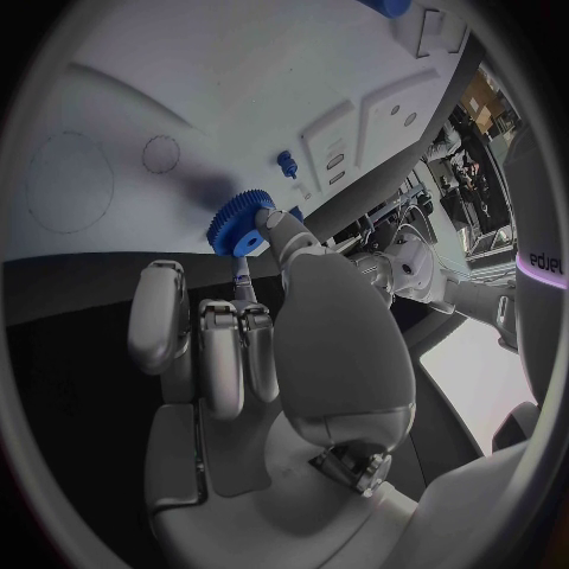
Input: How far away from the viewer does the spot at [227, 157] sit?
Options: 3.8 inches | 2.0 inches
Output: 3.8 inches
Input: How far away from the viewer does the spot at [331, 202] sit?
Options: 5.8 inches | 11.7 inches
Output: 11.7 inches
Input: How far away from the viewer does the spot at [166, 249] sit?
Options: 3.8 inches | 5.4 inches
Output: 5.4 inches
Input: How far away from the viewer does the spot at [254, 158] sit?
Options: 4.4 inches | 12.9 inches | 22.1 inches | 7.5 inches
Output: 4.4 inches
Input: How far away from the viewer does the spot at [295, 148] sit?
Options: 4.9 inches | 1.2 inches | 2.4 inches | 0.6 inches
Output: 4.9 inches
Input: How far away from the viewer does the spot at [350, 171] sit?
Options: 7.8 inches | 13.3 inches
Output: 7.8 inches
